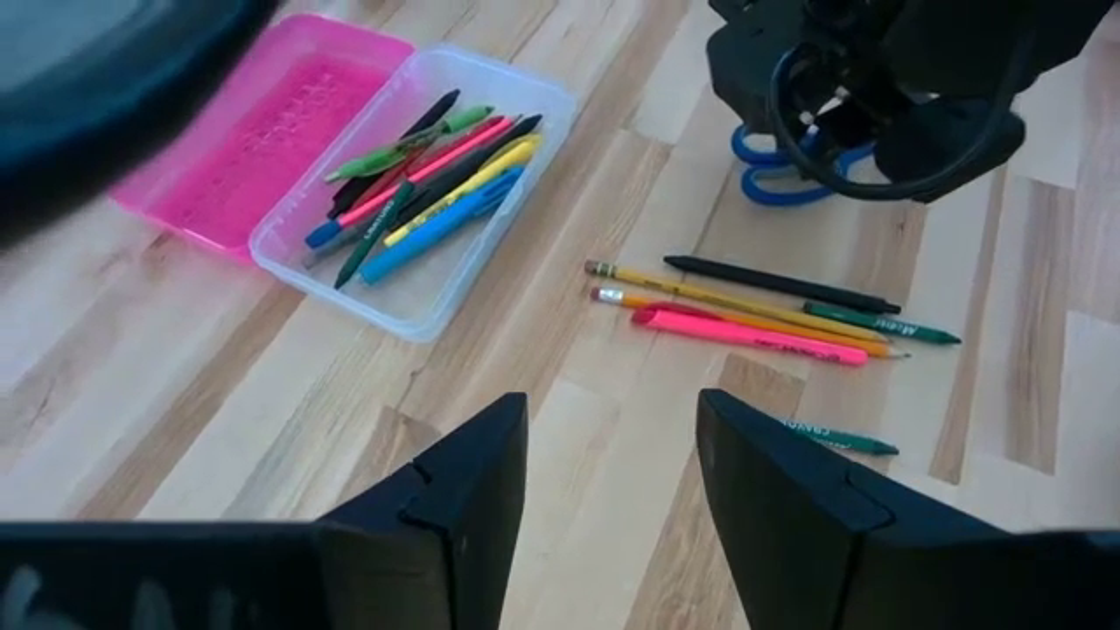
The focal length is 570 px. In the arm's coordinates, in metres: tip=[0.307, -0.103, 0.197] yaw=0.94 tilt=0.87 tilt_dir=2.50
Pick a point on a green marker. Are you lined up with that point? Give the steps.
Green marker: pixel (884, 324)
Spot straight below the gripper: (582, 563)
Error right in the picture ≈ 0.183 m
Error up in the picture ≈ 0.130 m
Picture right, in the arm's axes = (cos(yaw), sin(yaw)) = (cos(0.94), sin(0.94)) = (0.590, 0.808)
Picture up, in the arm's axes = (-sin(yaw), cos(yaw)) = (-0.808, 0.590)
Move = error right · picture right + error up · picture up = 0.183 · (0.590, 0.808) + 0.130 · (-0.808, 0.590) = (0.003, 0.225) m
Goal = tip + move = (0.307, -0.103) + (0.003, 0.225) = (0.310, 0.122) m
Distance to move = √(0.003² + 0.225²) = 0.225 m
Lined up (within 0.02 m)? 0.225 ≥ 0.02, so no
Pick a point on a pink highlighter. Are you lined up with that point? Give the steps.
Pink highlighter: pixel (662, 317)
Spot straight below the gripper: (582, 563)
Error right in the picture ≈ 0.051 m
Error up in the picture ≈ 0.136 m
Picture right, in the arm's axes = (cos(yaw), sin(yaw)) = (cos(0.94), sin(0.94)) = (0.590, 0.808)
Picture up, in the arm's axes = (-sin(yaw), cos(yaw)) = (-0.808, 0.590)
Move = error right · picture right + error up · picture up = 0.051 · (0.590, 0.808) + 0.136 · (-0.808, 0.590) = (-0.080, 0.121) m
Goal = tip + move = (0.307, -0.103) + (-0.080, 0.121) = (0.227, 0.018) m
Distance to move = √((-0.080)² + 0.121²) = 0.145 m
Lined up (within 0.02 m)? 0.145 ≥ 0.02, so no
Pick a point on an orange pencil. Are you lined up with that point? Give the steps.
Orange pencil: pixel (608, 296)
Spot straight below the gripper: (582, 563)
Error right in the picture ≈ 0.018 m
Error up in the picture ≈ 0.155 m
Picture right, in the arm's axes = (cos(yaw), sin(yaw)) = (cos(0.94), sin(0.94)) = (0.590, 0.808)
Picture up, in the arm's axes = (-sin(yaw), cos(yaw)) = (-0.808, 0.590)
Move = error right · picture right + error up · picture up = 0.018 · (0.590, 0.808) + 0.155 · (-0.808, 0.590) = (-0.115, 0.106) m
Goal = tip + move = (0.307, -0.103) + (-0.115, 0.106) = (0.192, 0.003) m
Distance to move = √((-0.115)² + 0.106²) = 0.156 m
Lined up (within 0.02 m)? 0.156 ≥ 0.02, so no
